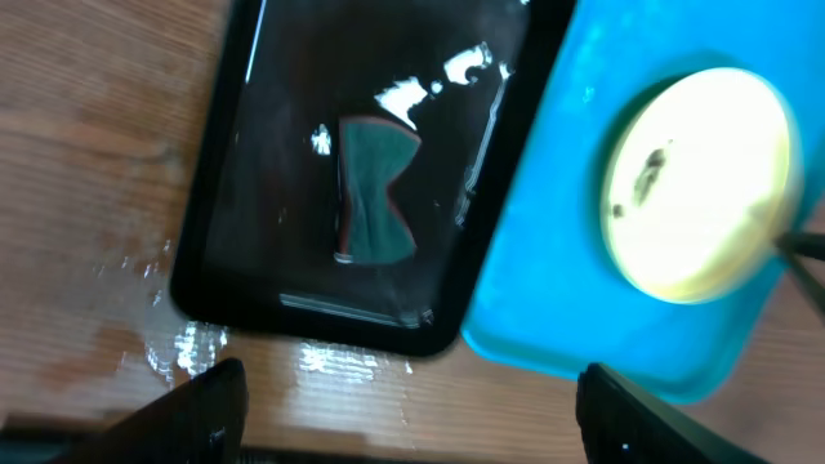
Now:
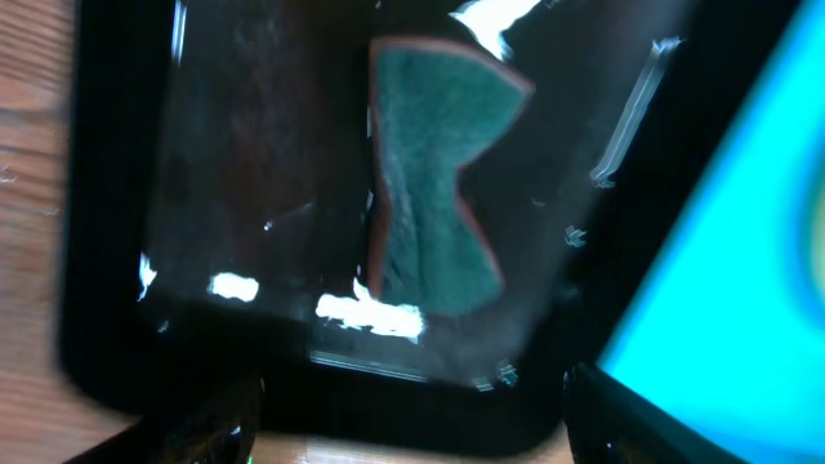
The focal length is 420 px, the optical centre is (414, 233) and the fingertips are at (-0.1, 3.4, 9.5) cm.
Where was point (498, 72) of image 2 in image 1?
[404, 132]
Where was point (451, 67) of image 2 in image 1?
[380, 131]
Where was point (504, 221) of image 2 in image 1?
[416, 211]
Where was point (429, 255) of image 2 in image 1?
[374, 230]
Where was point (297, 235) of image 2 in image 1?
[297, 226]
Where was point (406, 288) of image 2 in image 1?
[362, 248]
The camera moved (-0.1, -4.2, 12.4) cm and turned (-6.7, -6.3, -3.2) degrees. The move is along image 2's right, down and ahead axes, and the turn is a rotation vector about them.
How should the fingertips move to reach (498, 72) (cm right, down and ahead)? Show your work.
In image 1: (404, 132)
Lens distortion: small
Without the rotation = (404, 132) rotated by (6.7, 6.3, 3.2) degrees = (458, 79)
Parallax in x = 458 − 498 = -40 px
Pixels from centre = 458 − 414 = 44 px
Depth = (focal length × move right − pixels from centre × move ahead) ÷ parallax = (420 × (-0.1) − 44 × 12.4) ÷ (-40) = (-42 − 545.6) ÷ (-40) = -587.6 ÷ (-40) = 14.7 cm
Right of the camera = (x − centre x) × depth ÷ focal length = (498 − 414) × 14.7 ÷ 420 = 2.9 cm
Down from the camera = (y − centre y) × depth ÷ focal length = (72 − 233) × 14.7 ÷ 420 = -5.6 cm
Offset = (right, down, depth) − fingertips = (2.9, -5.6, 14.7) − (-0.1, 3.4, 9.5) = (3.0, -9.0, 5.2) cm
Is that point where the fingertips would close? no
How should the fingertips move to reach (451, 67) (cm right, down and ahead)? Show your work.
In image 1: (380, 131)
Lens distortion: small
Without the rotation = (380, 131) rotated by (6.7, 6.3, 3.2) degrees = (433, 77)
Parallax in x = 433 − 451 = -18 px
Pixels from centre = 433 − 414 = 19 px
Depth = (focal length × move right − pixels from centre × move ahead) ÷ parallax = (420 × (-0.1) − 19 × 12.4) ÷ (-18) = (-42 − 235.6) ÷ (-18) = -277.6 ÷ (-18) = 15.4 cm
Right of the camera = (x − centre x) × depth ÷ focal length = (451 − 414) × 15.4 ÷ 420 = 1.4 cm
Down from the camera = (y − centre y) × depth ÷ focal length = (67 − 233) × 15.4 ÷ 420 = -6.1 cm
Offset = (right, down, depth) − fingertips = (1.4, -6.1, 15.4) − (-0.1, 3.4, 9.5) = (1.5, -9.5, 5.9) cm
Is that point where the fingertips would close? no
